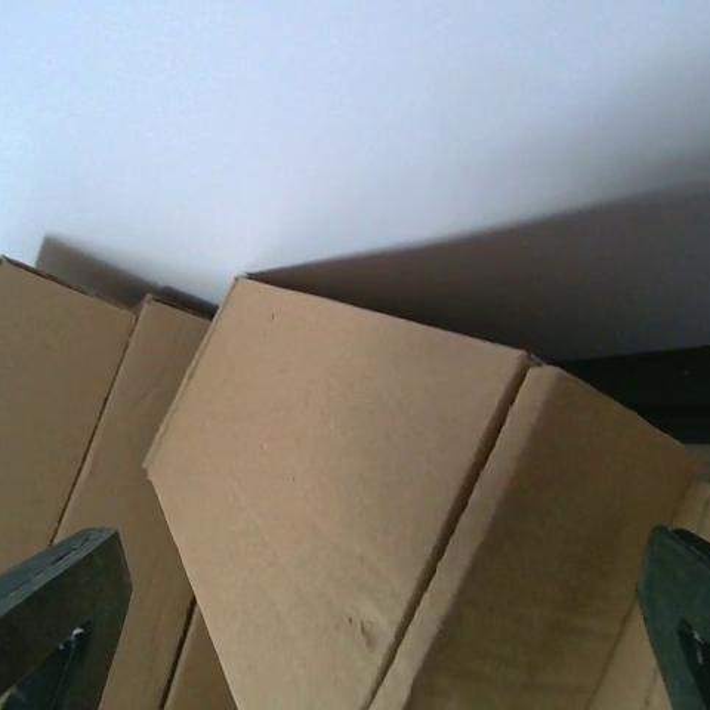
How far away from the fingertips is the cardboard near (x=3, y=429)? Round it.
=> approx. 9 inches
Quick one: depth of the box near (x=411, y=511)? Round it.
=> approx. 4 inches
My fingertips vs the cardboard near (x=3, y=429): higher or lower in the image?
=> lower
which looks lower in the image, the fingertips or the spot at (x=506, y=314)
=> the fingertips
